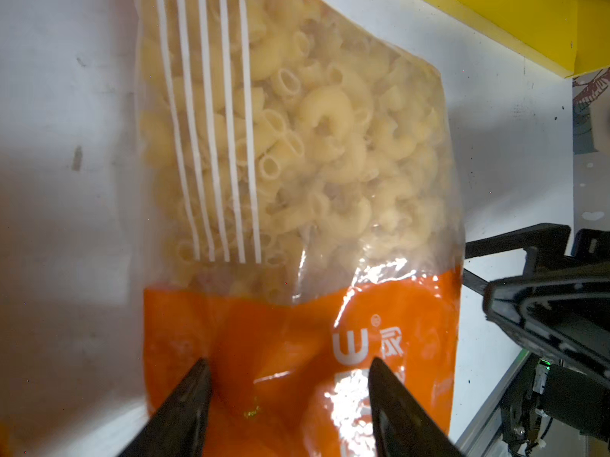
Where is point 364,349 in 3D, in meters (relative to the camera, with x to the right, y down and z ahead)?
(0.024, 0.046, 0.108)

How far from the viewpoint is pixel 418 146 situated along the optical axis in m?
0.120

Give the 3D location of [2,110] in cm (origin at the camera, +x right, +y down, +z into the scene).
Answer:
(-9.3, -3.4, 7.2)

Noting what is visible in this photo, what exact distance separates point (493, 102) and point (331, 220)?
0.287 m

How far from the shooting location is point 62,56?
0.079 meters

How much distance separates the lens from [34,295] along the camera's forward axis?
80mm

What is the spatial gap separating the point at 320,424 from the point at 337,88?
0.375 feet

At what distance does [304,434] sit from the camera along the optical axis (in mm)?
92

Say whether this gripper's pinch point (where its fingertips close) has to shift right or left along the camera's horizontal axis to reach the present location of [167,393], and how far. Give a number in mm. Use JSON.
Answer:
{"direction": "left", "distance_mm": 45}

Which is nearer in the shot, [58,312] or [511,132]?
[58,312]

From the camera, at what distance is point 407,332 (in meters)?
0.121

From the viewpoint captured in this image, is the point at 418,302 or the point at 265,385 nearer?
the point at 265,385

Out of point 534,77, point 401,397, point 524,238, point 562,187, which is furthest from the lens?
point 562,187

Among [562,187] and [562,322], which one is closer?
[562,322]

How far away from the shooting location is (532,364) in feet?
1.188

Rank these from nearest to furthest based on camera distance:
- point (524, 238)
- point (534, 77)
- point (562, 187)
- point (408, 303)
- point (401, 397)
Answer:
point (401, 397)
point (408, 303)
point (524, 238)
point (534, 77)
point (562, 187)

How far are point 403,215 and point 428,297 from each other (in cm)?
4.2

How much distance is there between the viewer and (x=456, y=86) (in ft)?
0.760

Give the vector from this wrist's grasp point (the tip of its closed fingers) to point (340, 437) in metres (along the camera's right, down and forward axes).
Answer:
(0.020, 0.025, 0.005)

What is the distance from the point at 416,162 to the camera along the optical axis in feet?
0.392

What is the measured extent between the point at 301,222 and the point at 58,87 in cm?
9.1

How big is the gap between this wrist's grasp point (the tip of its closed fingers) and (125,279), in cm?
7.0

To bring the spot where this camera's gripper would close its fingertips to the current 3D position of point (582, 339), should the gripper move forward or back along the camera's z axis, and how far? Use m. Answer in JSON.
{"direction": "forward", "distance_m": 0.023}

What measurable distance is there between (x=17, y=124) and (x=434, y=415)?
20.5 centimetres

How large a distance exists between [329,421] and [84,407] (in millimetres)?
91

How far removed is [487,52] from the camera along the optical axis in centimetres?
26.6

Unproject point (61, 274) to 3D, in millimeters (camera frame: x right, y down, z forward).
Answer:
(-85, 15, 84)
